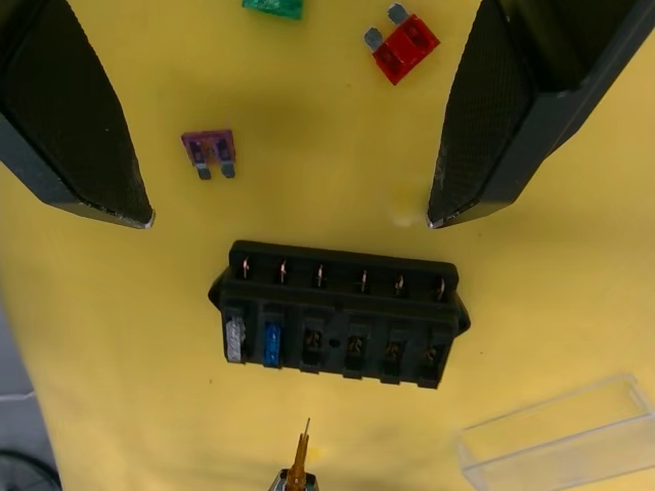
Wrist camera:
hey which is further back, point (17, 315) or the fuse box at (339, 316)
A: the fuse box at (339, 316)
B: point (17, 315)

B

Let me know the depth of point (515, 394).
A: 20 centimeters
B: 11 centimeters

A

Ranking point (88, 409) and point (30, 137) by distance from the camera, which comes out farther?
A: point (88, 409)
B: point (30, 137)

A

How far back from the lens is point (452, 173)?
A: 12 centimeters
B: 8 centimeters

B

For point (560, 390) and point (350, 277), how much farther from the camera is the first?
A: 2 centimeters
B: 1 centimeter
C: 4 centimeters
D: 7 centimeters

C

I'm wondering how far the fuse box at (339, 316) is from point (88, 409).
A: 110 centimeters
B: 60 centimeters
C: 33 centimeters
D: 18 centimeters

D

